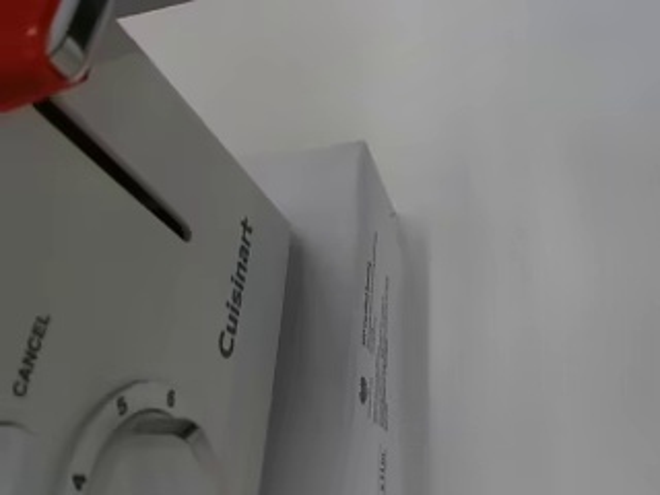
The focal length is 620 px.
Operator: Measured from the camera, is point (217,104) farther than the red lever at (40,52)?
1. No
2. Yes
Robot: 2
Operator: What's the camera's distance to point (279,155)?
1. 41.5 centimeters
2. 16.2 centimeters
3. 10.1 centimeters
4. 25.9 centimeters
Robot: 4
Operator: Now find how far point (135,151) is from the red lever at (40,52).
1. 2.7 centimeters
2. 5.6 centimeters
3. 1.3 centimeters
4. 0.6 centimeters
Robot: 2
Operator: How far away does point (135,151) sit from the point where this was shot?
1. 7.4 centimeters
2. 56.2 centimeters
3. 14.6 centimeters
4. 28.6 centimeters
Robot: 3
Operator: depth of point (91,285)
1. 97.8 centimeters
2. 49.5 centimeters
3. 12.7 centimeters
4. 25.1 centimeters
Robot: 3
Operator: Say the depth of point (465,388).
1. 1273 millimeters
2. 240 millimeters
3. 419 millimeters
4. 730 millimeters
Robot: 2
